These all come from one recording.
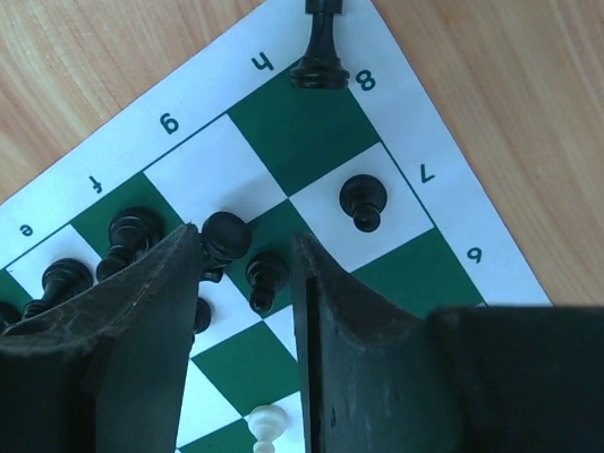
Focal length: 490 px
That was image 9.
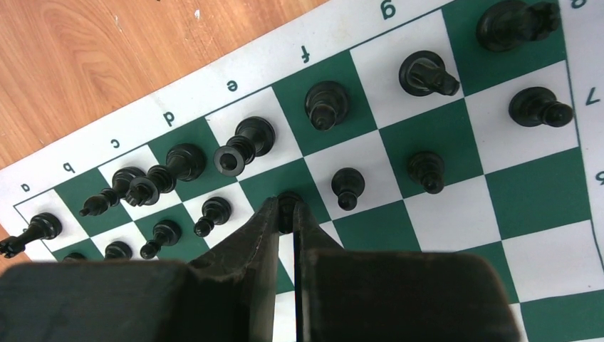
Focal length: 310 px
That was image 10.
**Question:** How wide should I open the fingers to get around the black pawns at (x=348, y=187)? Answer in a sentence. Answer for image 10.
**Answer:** The black pawns at (x=348, y=187) are approximately 0.015 metres in width.

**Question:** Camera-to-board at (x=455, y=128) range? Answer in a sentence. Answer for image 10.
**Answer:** The range from the camera to the board at (x=455, y=128) is 0.132 metres.

